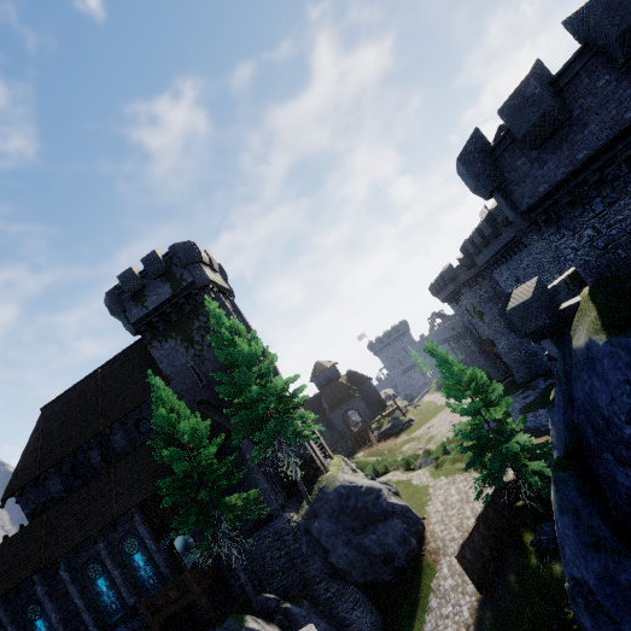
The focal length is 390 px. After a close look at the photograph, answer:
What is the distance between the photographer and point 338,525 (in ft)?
67.1

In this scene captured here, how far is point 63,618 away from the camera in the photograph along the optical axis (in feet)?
78.9

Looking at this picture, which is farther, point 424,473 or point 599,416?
point 424,473

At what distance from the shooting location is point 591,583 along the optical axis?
39.6 feet

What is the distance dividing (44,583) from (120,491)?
7566 millimetres

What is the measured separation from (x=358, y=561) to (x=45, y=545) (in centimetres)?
2109

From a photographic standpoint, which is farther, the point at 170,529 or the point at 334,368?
the point at 334,368

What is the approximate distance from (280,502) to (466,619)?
12.1 m

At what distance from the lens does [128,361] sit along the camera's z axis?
31484mm

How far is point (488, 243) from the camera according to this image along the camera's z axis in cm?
3471

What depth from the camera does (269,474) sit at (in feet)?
83.3

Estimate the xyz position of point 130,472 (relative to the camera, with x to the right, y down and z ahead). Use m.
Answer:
(-12.52, 10.72, 25.71)

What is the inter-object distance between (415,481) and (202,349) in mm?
20172

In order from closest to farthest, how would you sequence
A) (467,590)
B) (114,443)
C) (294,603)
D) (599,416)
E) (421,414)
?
(599,416), (467,590), (294,603), (114,443), (421,414)

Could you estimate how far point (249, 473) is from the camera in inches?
943

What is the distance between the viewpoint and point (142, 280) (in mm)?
29311

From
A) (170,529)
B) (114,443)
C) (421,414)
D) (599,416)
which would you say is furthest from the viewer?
(421,414)

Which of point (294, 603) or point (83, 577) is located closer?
point (294, 603)

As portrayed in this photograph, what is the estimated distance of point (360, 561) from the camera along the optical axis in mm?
20515

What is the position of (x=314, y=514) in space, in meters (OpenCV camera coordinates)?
(-0.07, 10.96, 20.48)

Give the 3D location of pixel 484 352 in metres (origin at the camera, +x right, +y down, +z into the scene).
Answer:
(23.52, 5.40, 53.22)

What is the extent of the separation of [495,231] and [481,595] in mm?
26086

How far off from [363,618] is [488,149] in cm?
2384
